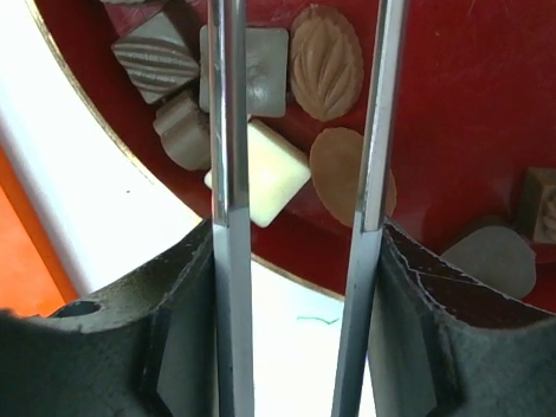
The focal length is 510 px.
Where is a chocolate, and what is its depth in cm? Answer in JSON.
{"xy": [328, 65], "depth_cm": 15.5}
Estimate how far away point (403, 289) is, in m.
0.08
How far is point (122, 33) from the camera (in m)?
0.17
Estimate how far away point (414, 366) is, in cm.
6.7
